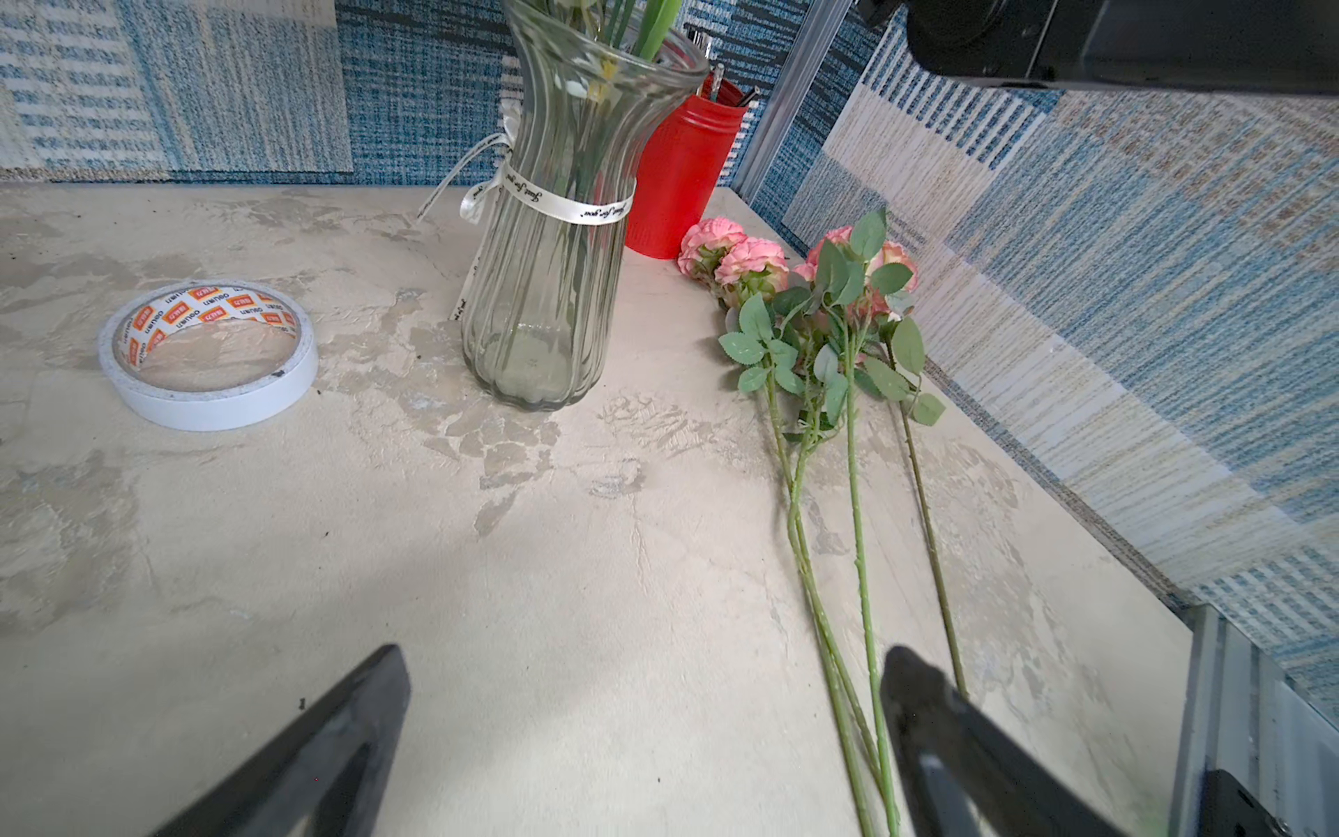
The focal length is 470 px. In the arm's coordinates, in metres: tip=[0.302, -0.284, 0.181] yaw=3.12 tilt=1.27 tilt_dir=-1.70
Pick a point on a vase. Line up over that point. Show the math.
Vase: at (537, 315)
Where the gripper would land: (527, 795)
Error right in the image ≈ -0.042 m, after correcting for the viewing angle (in raw pixels, the point is right of the landing spot)
Error up in the image ≈ 0.203 m
Image right, in the arm's axes = (cos(yaw), sin(yaw)) = (cos(3.12), sin(3.12)) = (-1.000, 0.022)
Image up, in the arm's axes = (-sin(yaw), cos(yaw)) = (-0.022, -1.000)
Move = error right * image right + error up * image up = -0.042 * (-1.000, 0.022) + 0.203 * (-0.022, -1.000) = (0.038, -0.204) m
New position = tip + move = (0.302, -0.284) + (0.038, -0.204) = (0.340, -0.488) m
Length of the move = sqrt(0.038^2 + (-0.204)^2) = 0.208 m
Lined up before moving (within 0.02 m)? 0.208 >= 0.02, so no
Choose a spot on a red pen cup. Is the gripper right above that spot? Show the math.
Red pen cup: at (690, 144)
Where the gripper would land: (527, 795)
Error right in the image ≈ 0.054 m
Error up in the image ≈ 0.442 m
Image right, in the arm's axes = (cos(yaw), sin(yaw)) = (cos(3.12), sin(3.12)) = (-1.000, 0.022)
Image up, in the arm's axes = (-sin(yaw), cos(yaw)) = (-0.022, -1.000)
Move = error right * image right + error up * image up = 0.054 * (-1.000, 0.022) + 0.442 * (-0.022, -1.000) = (-0.064, -0.441) m
New position = tip + move = (0.302, -0.284) + (-0.064, -0.441) = (0.238, -0.725) m
Length of the move = sqrt((-0.064)^2 + (-0.441)^2) = 0.446 m
Lined up (within 0.02 m)? 0.446 >= 0.02, so no
